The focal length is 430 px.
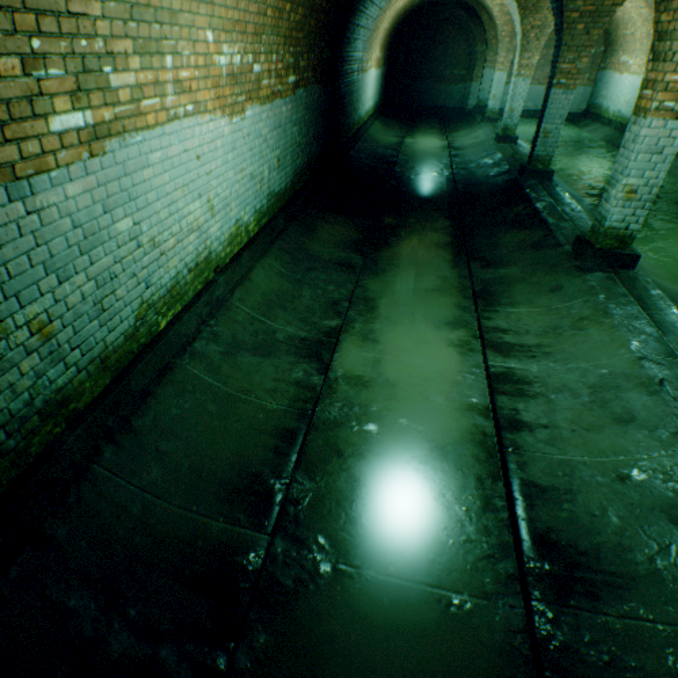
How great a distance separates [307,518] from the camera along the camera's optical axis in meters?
3.20

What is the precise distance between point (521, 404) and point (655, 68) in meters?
4.23

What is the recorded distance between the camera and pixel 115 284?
3122mm

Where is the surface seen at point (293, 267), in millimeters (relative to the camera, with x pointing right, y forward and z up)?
(-680, 6221, 1021)

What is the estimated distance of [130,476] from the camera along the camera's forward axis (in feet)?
9.68

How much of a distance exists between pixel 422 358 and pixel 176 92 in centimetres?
355

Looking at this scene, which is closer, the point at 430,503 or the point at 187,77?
the point at 430,503

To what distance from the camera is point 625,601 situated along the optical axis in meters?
2.75

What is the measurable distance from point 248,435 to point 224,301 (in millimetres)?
1847

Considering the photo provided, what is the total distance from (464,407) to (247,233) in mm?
3511

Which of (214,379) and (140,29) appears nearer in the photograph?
(140,29)

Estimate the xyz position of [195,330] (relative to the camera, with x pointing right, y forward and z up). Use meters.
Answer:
(-1.48, 4.34, 0.09)

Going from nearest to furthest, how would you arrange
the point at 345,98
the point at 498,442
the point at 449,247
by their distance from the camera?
the point at 498,442 → the point at 449,247 → the point at 345,98

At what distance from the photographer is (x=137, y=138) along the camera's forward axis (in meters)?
3.11

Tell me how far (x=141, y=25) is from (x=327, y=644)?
416 cm

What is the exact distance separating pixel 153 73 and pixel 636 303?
5.58 metres

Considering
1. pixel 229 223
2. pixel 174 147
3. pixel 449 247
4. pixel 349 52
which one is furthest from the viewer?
pixel 349 52

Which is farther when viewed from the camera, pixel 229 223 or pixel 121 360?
pixel 229 223

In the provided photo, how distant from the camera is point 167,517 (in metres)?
2.88

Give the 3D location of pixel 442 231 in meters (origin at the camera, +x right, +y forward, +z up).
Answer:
(1.97, 8.68, 2.09)

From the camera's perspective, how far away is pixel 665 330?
4917 mm

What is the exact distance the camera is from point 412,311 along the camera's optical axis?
5.93 meters

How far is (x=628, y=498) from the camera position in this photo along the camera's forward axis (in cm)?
332
